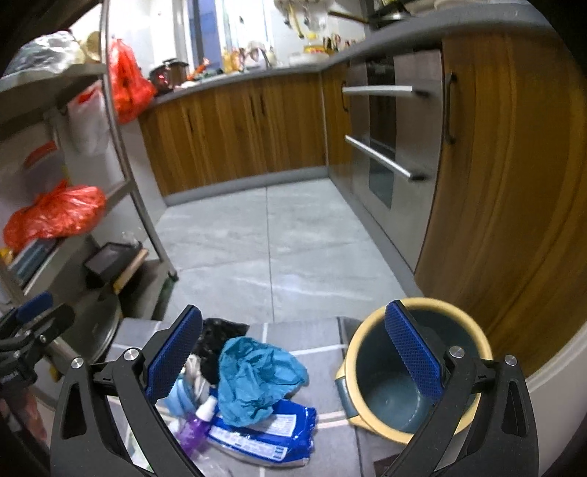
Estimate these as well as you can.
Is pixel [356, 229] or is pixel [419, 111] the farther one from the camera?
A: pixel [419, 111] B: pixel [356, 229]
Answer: B
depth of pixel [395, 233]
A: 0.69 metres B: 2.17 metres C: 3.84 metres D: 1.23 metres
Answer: A
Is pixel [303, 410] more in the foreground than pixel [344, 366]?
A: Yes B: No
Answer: A
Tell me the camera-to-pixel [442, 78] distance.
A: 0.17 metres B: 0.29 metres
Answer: B
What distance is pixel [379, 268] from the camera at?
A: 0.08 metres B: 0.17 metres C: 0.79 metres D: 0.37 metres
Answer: C
